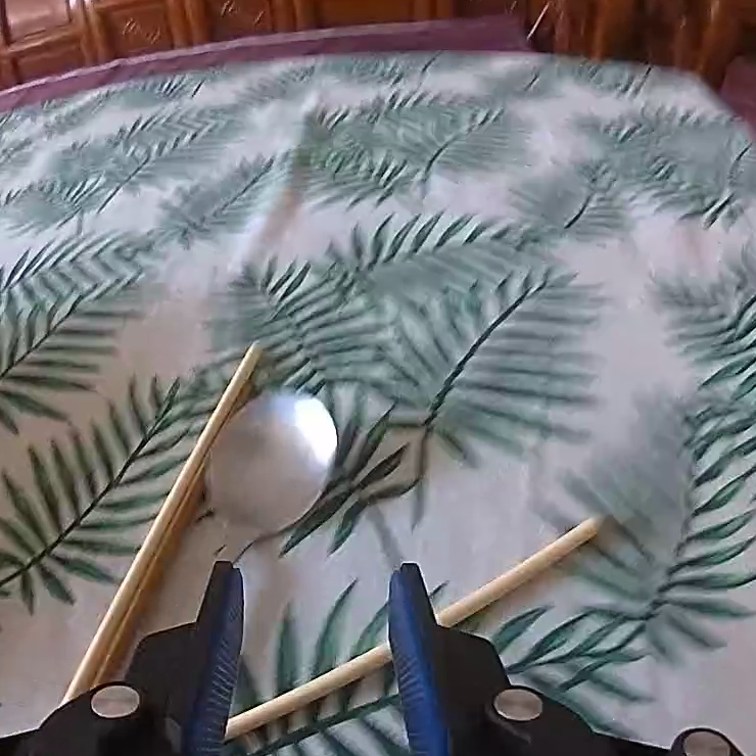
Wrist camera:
(1) To move the spoon at (276,446) onto the spot where the chopstick at (356,668) is, which way and how far in camera left/right, up/down and forward/back? Use mm.
Solution: 25 right / 61 down / 47 back
(2) Can you confirm whether the spoon at (276,446) is narrower than 120 millimeters? Reply YES or NO.
Solution: YES.
